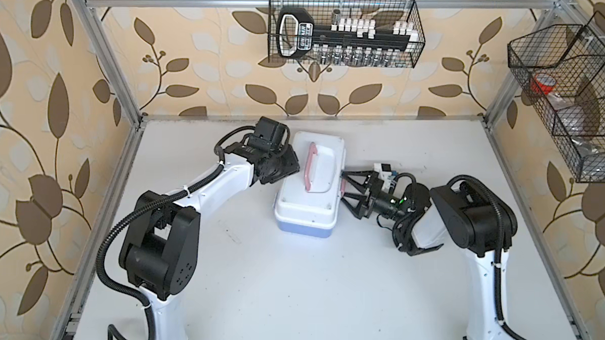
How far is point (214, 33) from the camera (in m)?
1.023
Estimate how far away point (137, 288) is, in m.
0.545
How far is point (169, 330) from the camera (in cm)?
59.8
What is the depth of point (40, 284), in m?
0.818
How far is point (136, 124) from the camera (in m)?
1.258
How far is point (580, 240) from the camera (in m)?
0.889
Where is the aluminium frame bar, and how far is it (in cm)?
(258, 0), 91.4 cm
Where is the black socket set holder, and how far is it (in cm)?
(343, 41), 85.1 cm
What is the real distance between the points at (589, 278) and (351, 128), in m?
0.712
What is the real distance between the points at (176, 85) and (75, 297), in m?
0.641
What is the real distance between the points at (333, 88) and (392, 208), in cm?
45.2
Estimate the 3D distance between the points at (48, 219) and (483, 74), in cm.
122.7
